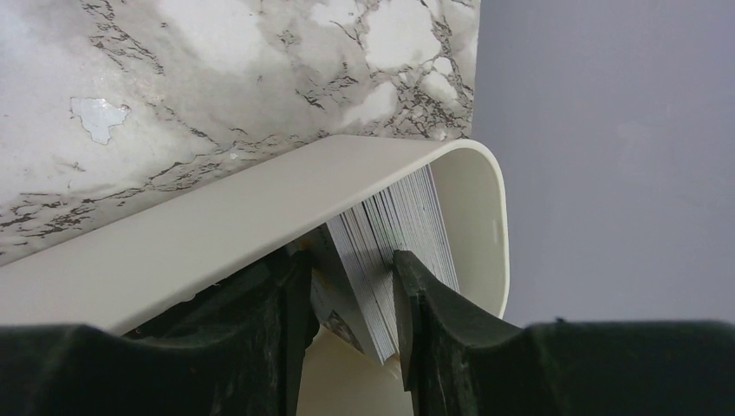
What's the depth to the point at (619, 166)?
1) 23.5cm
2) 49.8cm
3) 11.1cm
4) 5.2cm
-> 1
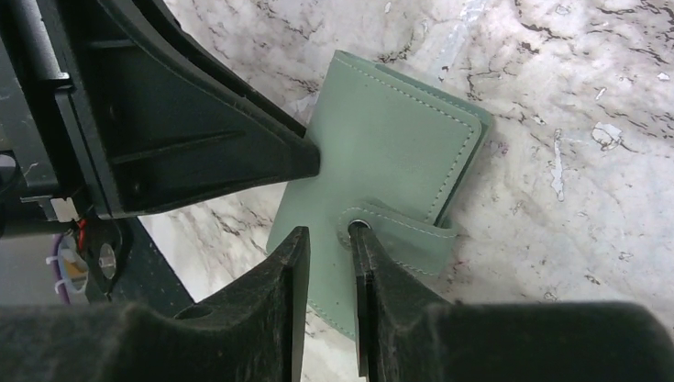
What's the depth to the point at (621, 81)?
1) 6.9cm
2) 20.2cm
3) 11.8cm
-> 3
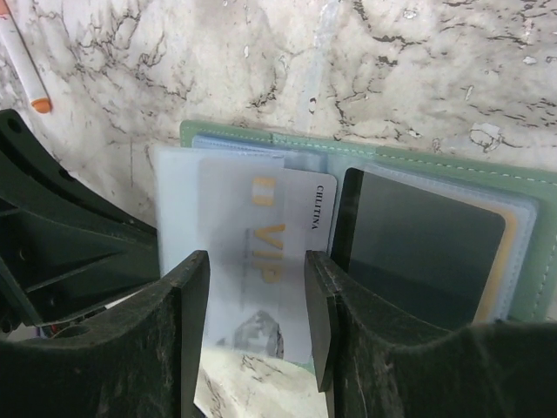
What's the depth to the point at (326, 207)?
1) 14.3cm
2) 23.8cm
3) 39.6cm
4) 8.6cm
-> 1
